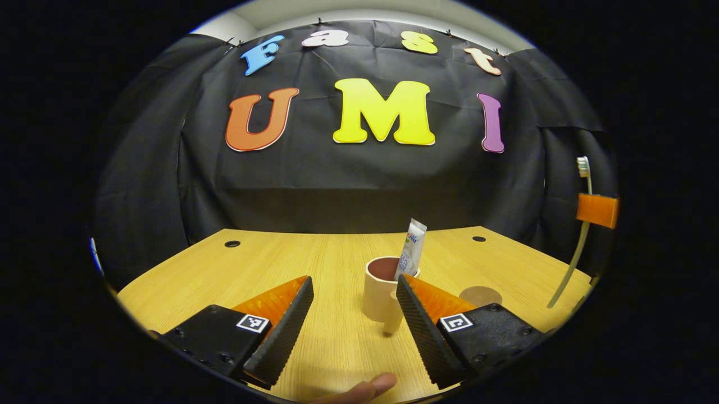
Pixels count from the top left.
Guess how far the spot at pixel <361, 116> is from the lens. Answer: 0.498m
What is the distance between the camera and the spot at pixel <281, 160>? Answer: 0.504m
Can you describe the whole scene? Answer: A fisheye view shows two gripper jaws reaching over a light wooden table where a mug holds a tube. Behind it hangs a black cloth with colourful letters, and a toothbrush is visible at the right. A bit of a person's hand shows at the bottom edge.
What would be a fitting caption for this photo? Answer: A robot gripper faces a table in front of a dark backdrop decorated with colourful letters.
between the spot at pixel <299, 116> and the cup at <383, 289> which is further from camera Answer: the spot at pixel <299, 116>
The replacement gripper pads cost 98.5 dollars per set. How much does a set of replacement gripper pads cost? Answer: A set of replacement gripper pads costs 98.5 dollars.
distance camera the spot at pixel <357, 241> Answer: 0.506m
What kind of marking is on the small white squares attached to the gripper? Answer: Black-and-white square marker patterns
